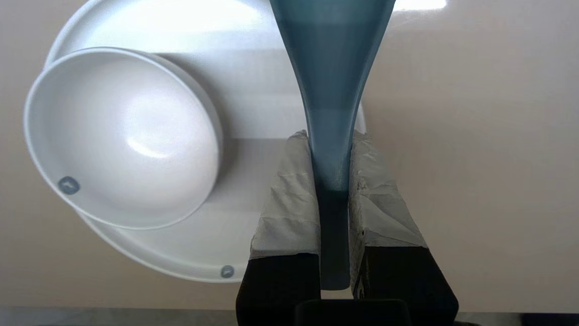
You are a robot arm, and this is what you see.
1. From this vantage point, how far off is the spot at [285, 94]?
Estimated at 24.8cm.
2. Give me the range from the camera to the spot at [570, 276].
Its depth is about 30.2cm.
3. What distance is the spot at [391, 122] from the camera at?
I'd estimate 25.8cm.
4. the depth at the spot at [184, 25]?
Depth: 23.5cm.
5. How far back from the lens is the spot at [184, 162]?
Depth: 27.2cm.
6. Estimate the distance from the camera to the spot at [64, 233].
Estimated at 30.9cm.
7. Find the real distance, not the image one, between the spot at [6, 255] and the spot at [64, 233].
6.8cm or so.
